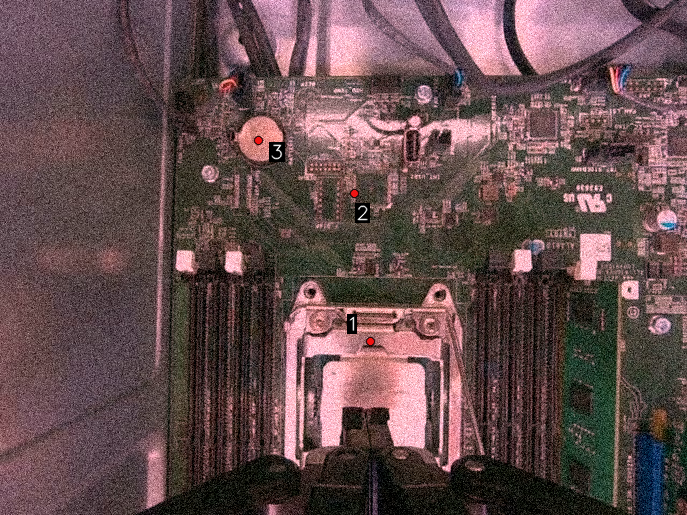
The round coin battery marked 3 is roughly 2.2cm across.
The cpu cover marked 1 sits 17.8cm from the camera.
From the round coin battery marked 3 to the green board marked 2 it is 4.8cm.
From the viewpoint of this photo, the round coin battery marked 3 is 18.4cm away.
